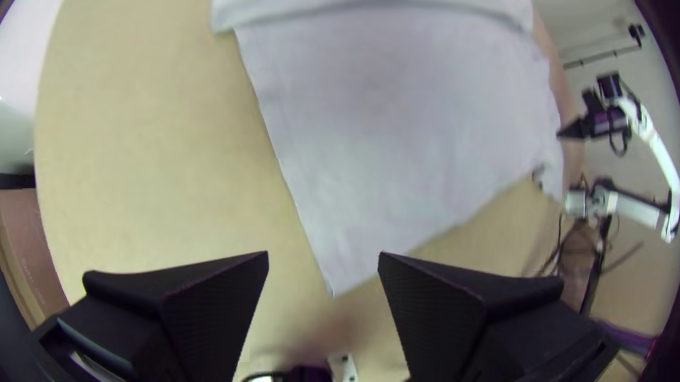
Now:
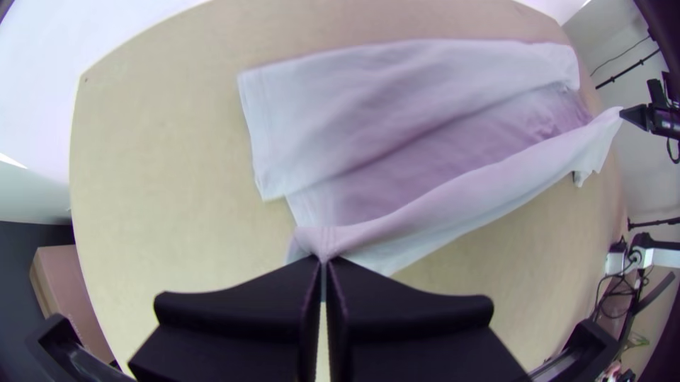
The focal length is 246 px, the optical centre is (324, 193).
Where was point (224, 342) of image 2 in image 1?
on the gripper
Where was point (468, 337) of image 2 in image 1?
on the gripper
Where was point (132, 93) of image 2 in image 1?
out of view
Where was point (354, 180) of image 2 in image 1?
[297, 28]
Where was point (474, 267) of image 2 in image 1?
[417, 124]
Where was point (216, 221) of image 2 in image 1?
[170, 56]
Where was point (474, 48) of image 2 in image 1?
out of view
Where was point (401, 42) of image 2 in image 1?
out of view
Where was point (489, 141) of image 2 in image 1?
[429, 31]
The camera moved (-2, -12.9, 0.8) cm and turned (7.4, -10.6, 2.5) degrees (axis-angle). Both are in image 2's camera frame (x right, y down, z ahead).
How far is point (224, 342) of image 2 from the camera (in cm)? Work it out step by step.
Match in image 1: it moves with the camera, so can't triangulate
Estimated depth: about 3.7 cm
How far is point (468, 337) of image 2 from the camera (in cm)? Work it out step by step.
Match in image 1: it moves with the camera, so can't triangulate
Estimated depth: about 3.7 cm
